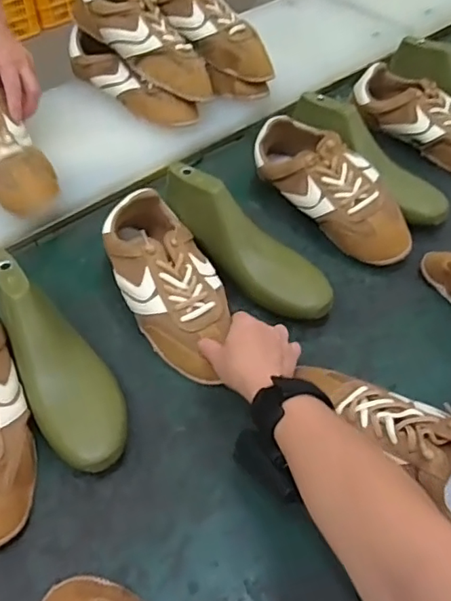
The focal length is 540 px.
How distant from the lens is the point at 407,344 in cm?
60.5

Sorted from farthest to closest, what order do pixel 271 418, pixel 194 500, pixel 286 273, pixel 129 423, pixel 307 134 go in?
pixel 307 134
pixel 286 273
pixel 129 423
pixel 194 500
pixel 271 418

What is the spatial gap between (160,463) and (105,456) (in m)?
0.053

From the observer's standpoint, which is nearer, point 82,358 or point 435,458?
point 435,458

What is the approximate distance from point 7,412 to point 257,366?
0.236 meters

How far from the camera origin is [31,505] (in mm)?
470

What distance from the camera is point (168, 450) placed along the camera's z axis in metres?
0.509

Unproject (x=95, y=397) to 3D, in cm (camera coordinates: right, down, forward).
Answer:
(-12.6, 9.4, 51.1)

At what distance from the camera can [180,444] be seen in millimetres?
513

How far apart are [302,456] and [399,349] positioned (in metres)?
0.277

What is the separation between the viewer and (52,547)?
45.0 centimetres

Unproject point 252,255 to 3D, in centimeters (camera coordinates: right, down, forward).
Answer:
(2.9, -4.9, 61.5)

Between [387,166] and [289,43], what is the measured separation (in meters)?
0.337

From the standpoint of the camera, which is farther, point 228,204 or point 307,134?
point 307,134

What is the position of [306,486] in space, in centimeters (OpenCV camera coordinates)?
(5.3, 12.5, 35.6)

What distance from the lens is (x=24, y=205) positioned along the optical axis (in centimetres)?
62.8

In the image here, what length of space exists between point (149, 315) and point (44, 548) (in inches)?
9.74

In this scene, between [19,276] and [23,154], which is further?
[23,154]

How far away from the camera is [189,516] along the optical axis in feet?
1.537

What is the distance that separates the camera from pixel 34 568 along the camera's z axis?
0.438 m

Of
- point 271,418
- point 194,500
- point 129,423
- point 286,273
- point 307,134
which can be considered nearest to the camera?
point 271,418

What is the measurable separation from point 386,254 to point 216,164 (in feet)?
0.978

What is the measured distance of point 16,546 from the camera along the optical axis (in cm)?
44.9
